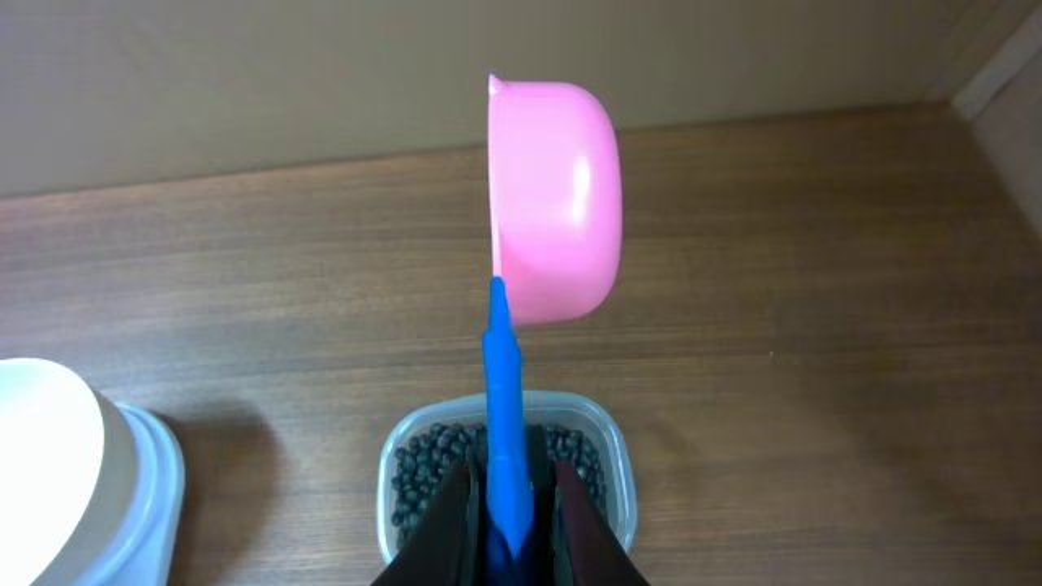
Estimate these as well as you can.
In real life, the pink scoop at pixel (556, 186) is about 6.4 cm long.
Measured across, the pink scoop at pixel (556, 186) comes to 3.4 cm.
